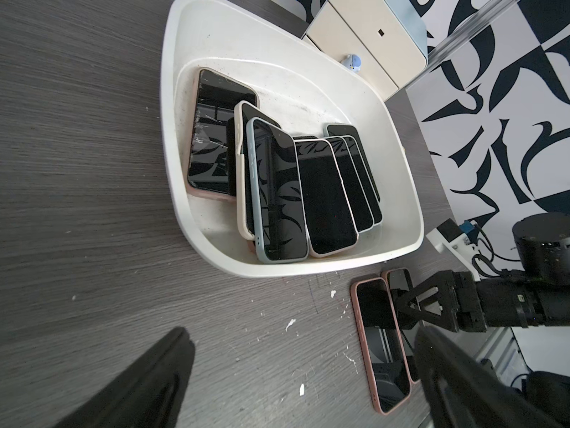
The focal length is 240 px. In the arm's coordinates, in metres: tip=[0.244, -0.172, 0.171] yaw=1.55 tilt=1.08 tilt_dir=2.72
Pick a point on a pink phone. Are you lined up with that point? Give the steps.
Pink phone: at (391, 382)
Where the gripper would land, going straight down: (193, 341)
Offset right in the image ≈ 0.260 m
Offset up in the image ≈ -0.047 m
Image right, in the arm's axes = (cos(yaw), sin(yaw)) = (cos(1.55), sin(1.55)) = (0.021, 1.000)
Image up, in the arm's axes = (-sin(yaw), cos(yaw)) = (-1.000, 0.021)
Move = offset right × image right + offset up × image up = 0.260 × (0.021, 1.000) + (-0.047) × (-1.000, 0.021) = (0.052, 0.259) m
Target = tip + move = (0.244, -0.172) + (0.052, 0.259) = (0.296, 0.087) m
Distance to move = √(0.052² + 0.259²) = 0.264 m
Lined up (within 0.02 m)? 0.264 ≥ 0.02, so no
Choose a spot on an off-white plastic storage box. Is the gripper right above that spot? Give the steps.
Off-white plastic storage box: at (310, 92)
Where the gripper would land, going straight down: (193, 341)
Offset right in the image ≈ 0.117 m
Offset up in the image ≈ 0.351 m
Image right, in the arm's axes = (cos(yaw), sin(yaw)) = (cos(1.55), sin(1.55)) = (0.021, 1.000)
Image up, in the arm's axes = (-sin(yaw), cos(yaw)) = (-1.000, 0.021)
Move = offset right × image right + offset up × image up = 0.117 × (0.021, 1.000) + 0.351 × (-1.000, 0.021) = (-0.349, 0.124) m
Target = tip + move = (0.244, -0.172) + (-0.349, 0.124) = (-0.105, -0.048) m
Distance to move = √((-0.349)² + 0.124²) = 0.370 m
Lined up (within 0.02 m)? 0.370 ≥ 0.02, so no
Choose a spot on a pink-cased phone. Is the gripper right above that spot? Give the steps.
Pink-cased phone: at (353, 287)
Where the gripper would land, going straight down: (193, 341)
Offset right in the image ≈ 0.200 m
Offset up in the image ≈ 0.061 m
Image right, in the arm's axes = (cos(yaw), sin(yaw)) = (cos(1.55), sin(1.55)) = (0.021, 1.000)
Image up, in the arm's axes = (-sin(yaw), cos(yaw)) = (-1.000, 0.021)
Move = offset right × image right + offset up × image up = 0.200 × (0.021, 1.000) + 0.061 × (-1.000, 0.021) = (-0.057, 0.201) m
Target = tip + move = (0.244, -0.172) + (-0.057, 0.201) = (0.187, 0.029) m
Distance to move = √((-0.057)² + 0.201²) = 0.209 m
Lined up (within 0.02 m)? 0.209 ≥ 0.02, so no
